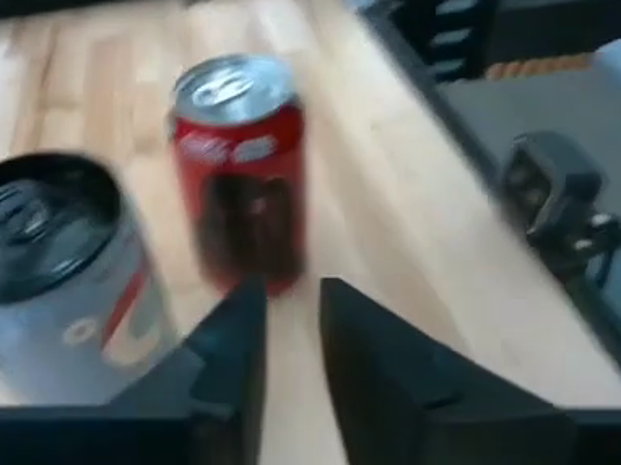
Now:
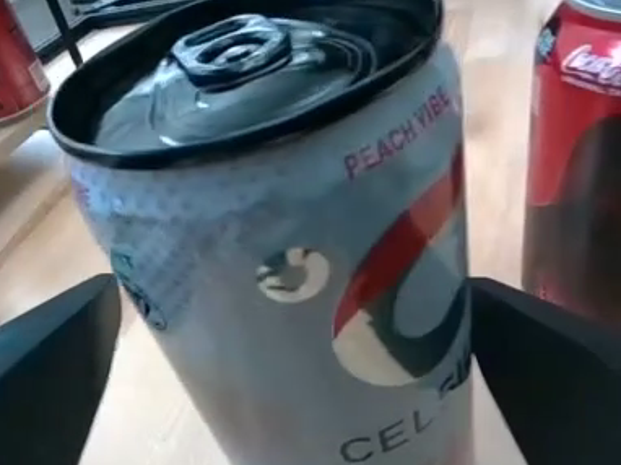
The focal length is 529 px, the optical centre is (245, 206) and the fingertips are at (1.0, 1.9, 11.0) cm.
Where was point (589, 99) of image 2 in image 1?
[198, 166]
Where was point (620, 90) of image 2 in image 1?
[210, 161]
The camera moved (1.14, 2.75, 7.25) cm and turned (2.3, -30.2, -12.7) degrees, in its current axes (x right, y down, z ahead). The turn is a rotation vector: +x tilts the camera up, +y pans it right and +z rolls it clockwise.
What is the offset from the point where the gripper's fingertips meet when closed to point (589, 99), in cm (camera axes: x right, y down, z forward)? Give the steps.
Match in image 1: (198, 166)
Lens distortion: small
With the camera's turn undone = (198, 166) rotated by (-2.3, 30.2, 12.7) degrees = (499, 208)
Parallax in y = 208 - 99 = 109 px
Pixels from centre = 208 - 206 = 2 px
Depth = (focal length × move down - pixels from centre × move ahead) / parallax = (529 × 2.75 - 2 × 7.25) / 109 = (1454.75 - 14.5) / 109 = 1440.25 / 109 = 13.2 cm
Right of the camera = (x - centre x) × depth / focal length = (589 - 245) × 13.2 / 529 = 8.6 cm
Down from the camera = (y - centre y) × depth / focal length = (99 - 206) × 13.2 / 529 = -2.7 cm
From the fingertips = (right, down, depth) - fingertips = (8.6, -2.7, 13.2) - (1.0, 1.9, 11.0) = (7.6, -4.6, 2.2) cm
Would closing now pinch that exact spot? no
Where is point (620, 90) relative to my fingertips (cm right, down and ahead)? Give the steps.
Match in image 1: (210, 161)
Lens distortion: small
With the camera's turn undone = (210, 161) rotated by (-2.3, 30.2, 12.7) degrees = (515, 205)
Parallax in y = 205 - 90 = 115 px
Pixels from centre = 205 - 206 = -1 px
Depth = (focal length × move down - pixels from centre × move ahead) / parallax = (529 × 2.75 - (-1) × 7.25) / 115 = (1454.75 - (-7.25)) / 115 = 1462 / 115 = 12.7 cm
Right of the camera = (x - centre x) × depth / focal length = (620 - 245) × 12.7 / 529 = 9.0 cm
Down from the camera = (y - centre y) × depth / focal length = (90 - 206) × 12.7 / 529 = -2.8 cm
From the fingertips = (right, down, depth) - fingertips = (9.0, -2.8, 12.7) - (1.0, 1.9, 11.0) = (8.0, -4.7, 1.7) cm
Would closing now pinch that exact spot? no
